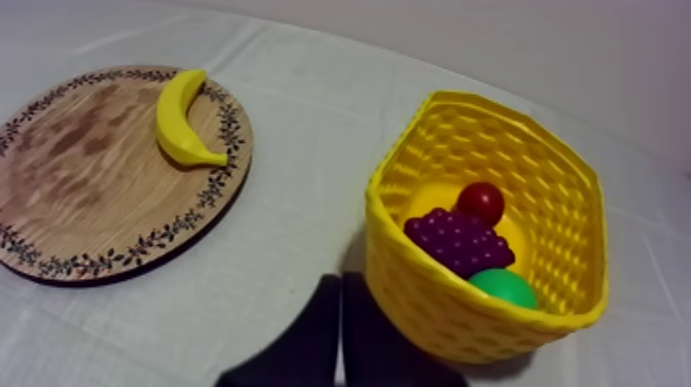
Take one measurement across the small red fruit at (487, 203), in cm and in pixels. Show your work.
Physical size: about 4.4 cm
Opposite edges: (461, 190), (503, 211)
Size in the image = sqrt((503 - 461)^2 + (211 - 190)^2) = 47 px
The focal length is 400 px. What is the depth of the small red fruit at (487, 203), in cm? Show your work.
Distance = focal length * physical size / size in the image = 400 * 4.4 / 47 = 37.4 cm
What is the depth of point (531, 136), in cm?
35.0
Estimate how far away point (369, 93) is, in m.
0.50
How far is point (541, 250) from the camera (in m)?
0.35
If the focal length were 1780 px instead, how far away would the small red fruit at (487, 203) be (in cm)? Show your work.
Distance = focal length * physical size / size in the image = 1780 * 4.4 / 47 = 166.6 cm
